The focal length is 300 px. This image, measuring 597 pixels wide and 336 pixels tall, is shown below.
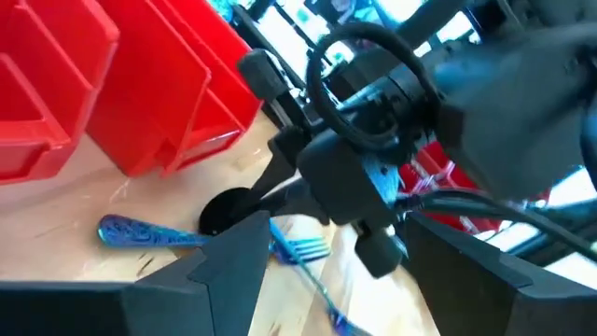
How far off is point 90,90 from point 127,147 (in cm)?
7.6

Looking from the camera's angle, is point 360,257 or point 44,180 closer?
point 44,180

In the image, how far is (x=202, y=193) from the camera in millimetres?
259

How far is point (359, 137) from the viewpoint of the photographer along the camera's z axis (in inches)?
5.64

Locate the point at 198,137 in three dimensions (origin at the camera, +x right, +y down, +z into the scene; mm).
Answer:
(-69, -22, 202)

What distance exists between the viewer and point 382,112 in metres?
0.173

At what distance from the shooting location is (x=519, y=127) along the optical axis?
12.6cm

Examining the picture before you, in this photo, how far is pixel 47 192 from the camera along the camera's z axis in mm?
164

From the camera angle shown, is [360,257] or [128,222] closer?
[128,222]

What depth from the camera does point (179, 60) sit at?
0.163 metres

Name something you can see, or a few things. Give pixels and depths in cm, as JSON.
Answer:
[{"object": "fork", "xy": [298, 251], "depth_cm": 29.5}]

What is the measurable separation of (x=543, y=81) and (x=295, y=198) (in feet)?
0.496

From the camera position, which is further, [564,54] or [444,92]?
[444,92]

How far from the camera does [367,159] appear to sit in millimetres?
150

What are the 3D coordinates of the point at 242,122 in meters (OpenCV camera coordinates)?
(-0.049, -0.040, 0.252)

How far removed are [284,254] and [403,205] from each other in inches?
5.86

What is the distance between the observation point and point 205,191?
26.3 centimetres

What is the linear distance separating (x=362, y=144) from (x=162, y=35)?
12.2 cm
